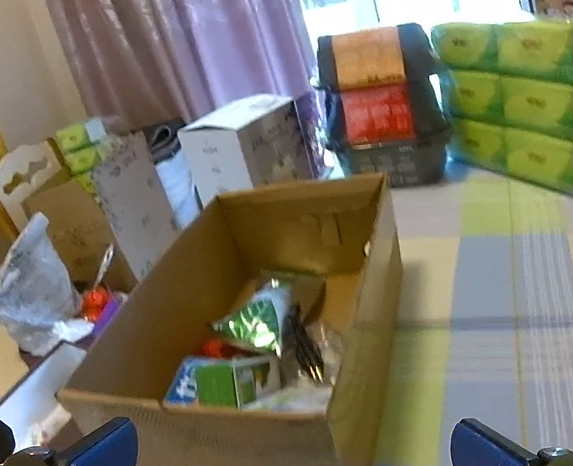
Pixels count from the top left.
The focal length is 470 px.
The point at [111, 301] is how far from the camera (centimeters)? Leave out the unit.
114.4
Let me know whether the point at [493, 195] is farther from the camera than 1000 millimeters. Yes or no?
no
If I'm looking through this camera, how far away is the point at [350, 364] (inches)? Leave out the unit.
11.4
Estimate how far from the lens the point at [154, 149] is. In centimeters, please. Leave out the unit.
159.1
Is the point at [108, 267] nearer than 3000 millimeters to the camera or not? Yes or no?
yes
